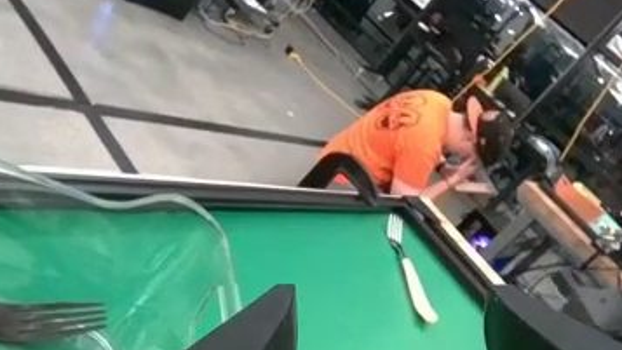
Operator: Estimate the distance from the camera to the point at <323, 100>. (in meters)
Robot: 4.1
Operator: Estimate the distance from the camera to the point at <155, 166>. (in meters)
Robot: 2.1
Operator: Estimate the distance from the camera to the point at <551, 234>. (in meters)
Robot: 2.0
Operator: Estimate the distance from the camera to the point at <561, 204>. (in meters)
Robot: 2.1
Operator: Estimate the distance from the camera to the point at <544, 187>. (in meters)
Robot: 2.1
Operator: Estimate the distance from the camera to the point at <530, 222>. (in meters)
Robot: 2.2
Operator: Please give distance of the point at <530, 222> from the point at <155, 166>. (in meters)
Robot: 1.5
